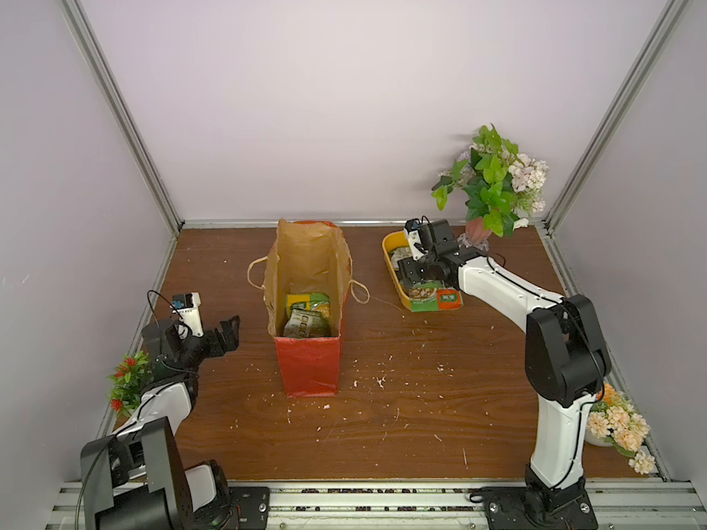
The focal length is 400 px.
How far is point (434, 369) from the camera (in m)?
0.93
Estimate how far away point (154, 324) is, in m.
0.72
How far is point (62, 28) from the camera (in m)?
0.80
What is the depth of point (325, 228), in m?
0.91
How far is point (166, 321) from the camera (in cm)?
72.5
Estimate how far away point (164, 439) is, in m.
0.45
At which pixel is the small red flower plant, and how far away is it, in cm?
(132, 375), 75.7 cm
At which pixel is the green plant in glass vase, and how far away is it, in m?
(493, 175), 0.888 m
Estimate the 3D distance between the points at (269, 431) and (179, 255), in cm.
59.8
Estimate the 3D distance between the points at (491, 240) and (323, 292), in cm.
52.5
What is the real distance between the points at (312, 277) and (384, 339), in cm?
24.5
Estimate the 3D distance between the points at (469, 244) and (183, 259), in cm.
83.6
